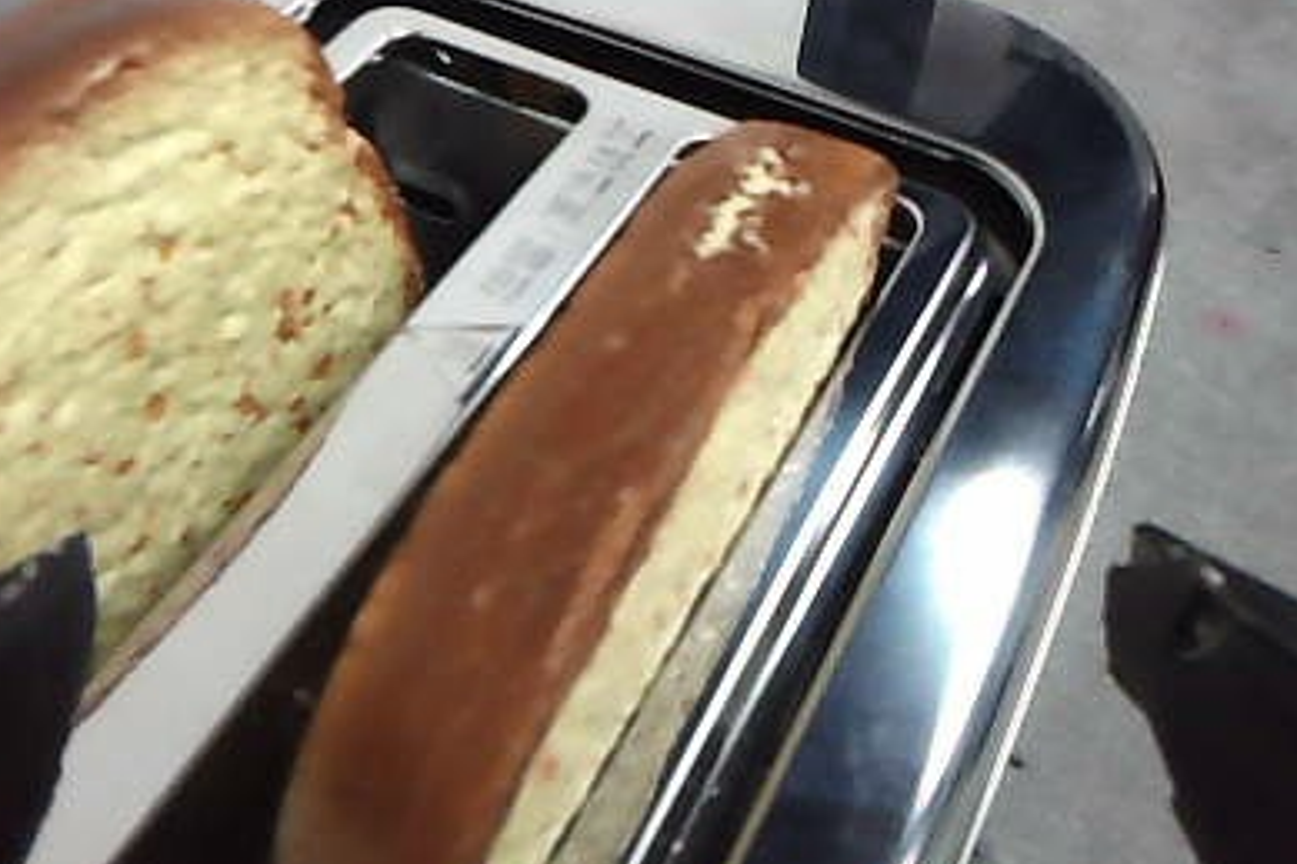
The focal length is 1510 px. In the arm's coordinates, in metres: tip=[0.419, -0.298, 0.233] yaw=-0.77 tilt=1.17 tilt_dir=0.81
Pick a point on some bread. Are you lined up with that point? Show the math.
Bread: pixel (515, 625)
Where the gripper would land, going straight down: (609, 581)
Gap right in the image ≈ -0.008 m
Gap up in the image ≈ -0.008 m
Image right, in the arm's axes = (cos(yaw), sin(yaw)) = (cos(-0.77), sin(-0.77)) = (0.718, -0.696)
Image up, in the arm's axes = (-sin(yaw), cos(yaw)) = (0.696, 0.718)
Move = gap right * image right + gap up * image up = -0.008 * (0.718, -0.696) + (-0.008) * (0.696, 0.718) = (-0.011, 0.000) m
New position = tip + move = (0.419, -0.298) + (-0.011, 0.000) = (0.408, -0.298) m
Length of the move = sqrt((-0.011)^2 + 0.000^2) = 0.011 m
Lined up (within 0.02 m)? 0.011 < 0.02, so yes
